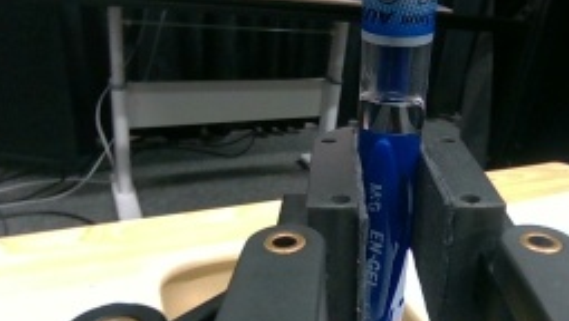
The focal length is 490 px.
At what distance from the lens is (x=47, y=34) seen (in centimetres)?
144.0

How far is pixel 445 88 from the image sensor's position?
258.2cm

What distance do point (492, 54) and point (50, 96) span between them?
129.8 cm

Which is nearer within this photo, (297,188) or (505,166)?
(505,166)

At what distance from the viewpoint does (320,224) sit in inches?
3.25

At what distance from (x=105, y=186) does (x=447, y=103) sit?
180.1 centimetres

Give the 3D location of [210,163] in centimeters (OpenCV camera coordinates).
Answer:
(-28.1, 1.6, 196.1)

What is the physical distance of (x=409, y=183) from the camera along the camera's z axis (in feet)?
0.34

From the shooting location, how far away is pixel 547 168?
596mm

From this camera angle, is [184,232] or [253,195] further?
[253,195]

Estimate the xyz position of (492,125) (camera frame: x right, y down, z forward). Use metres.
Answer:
(0.645, -0.109, 1.446)

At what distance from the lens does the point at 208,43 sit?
1.95m

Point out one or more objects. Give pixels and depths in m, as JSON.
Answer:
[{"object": "blue plastic gel pen", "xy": [391, 137], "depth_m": 0.100}]

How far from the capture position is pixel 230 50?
202.0cm

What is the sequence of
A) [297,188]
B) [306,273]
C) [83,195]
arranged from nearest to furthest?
[306,273], [83,195], [297,188]

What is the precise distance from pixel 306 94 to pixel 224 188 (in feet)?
1.51

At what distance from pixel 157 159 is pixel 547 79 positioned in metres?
1.42

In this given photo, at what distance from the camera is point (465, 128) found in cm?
149.9
